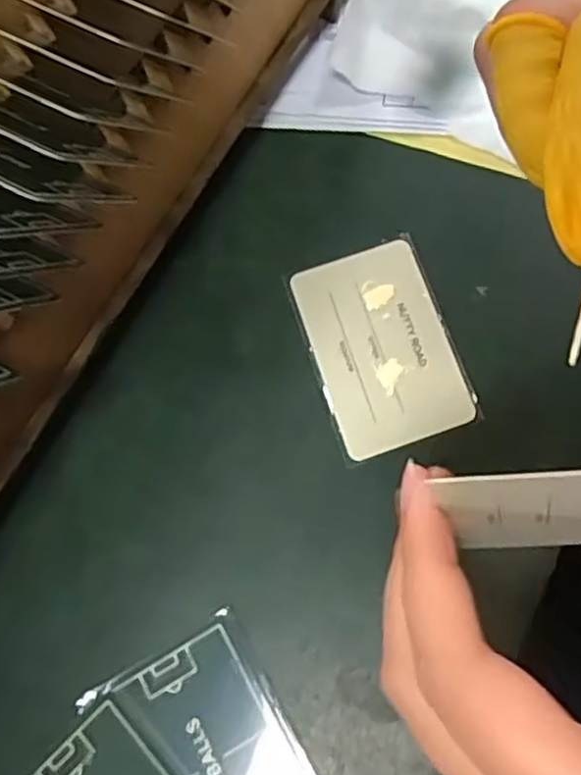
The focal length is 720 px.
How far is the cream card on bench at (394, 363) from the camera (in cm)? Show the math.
Edges: (348, 256), (416, 443)
Actual size ≈ 8.3 cm
Size in the image = √((416 − 348)² + (443 − 256)²) = 199 px
Depth = focal length × actual size / size in the image = 720 × 8.3 / 199 = 30.0 cm
